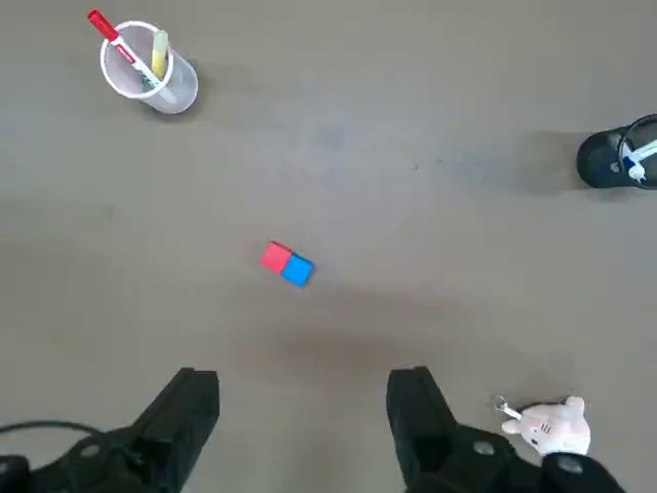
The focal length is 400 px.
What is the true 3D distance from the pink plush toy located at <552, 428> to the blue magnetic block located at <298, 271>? It's about 42.2 centimeters.
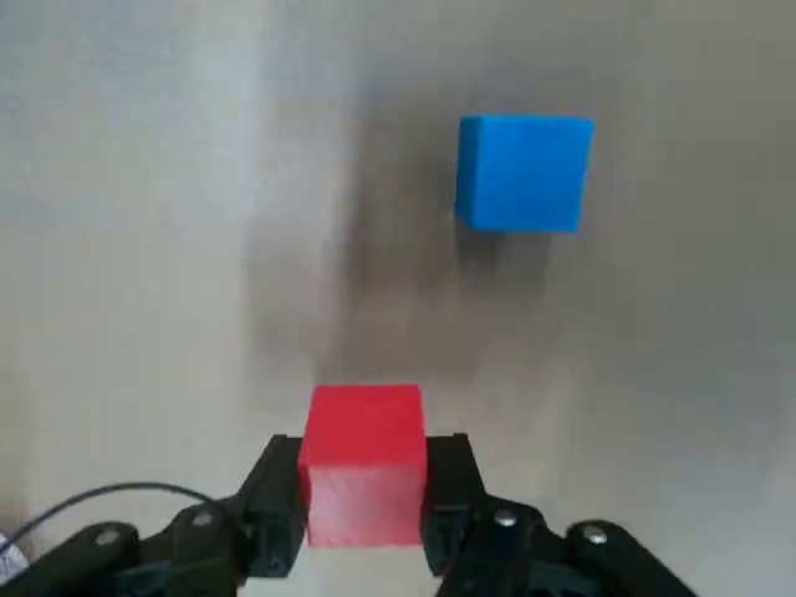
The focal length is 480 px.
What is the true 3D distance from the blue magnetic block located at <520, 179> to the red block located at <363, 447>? It's about 9.3 centimeters.
